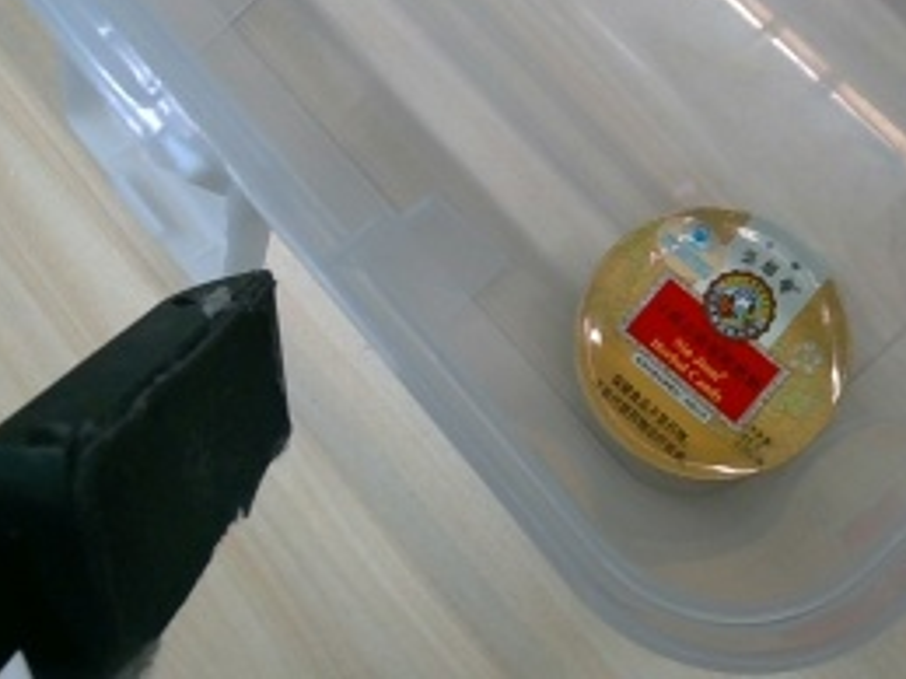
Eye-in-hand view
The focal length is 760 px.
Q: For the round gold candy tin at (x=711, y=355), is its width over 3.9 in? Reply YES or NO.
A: NO
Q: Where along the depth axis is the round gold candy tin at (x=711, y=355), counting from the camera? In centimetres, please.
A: Around 19.1 cm.
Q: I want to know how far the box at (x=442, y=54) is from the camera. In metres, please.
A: About 0.237 m.
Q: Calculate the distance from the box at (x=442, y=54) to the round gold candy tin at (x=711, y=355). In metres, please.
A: I'd say 0.124 m.
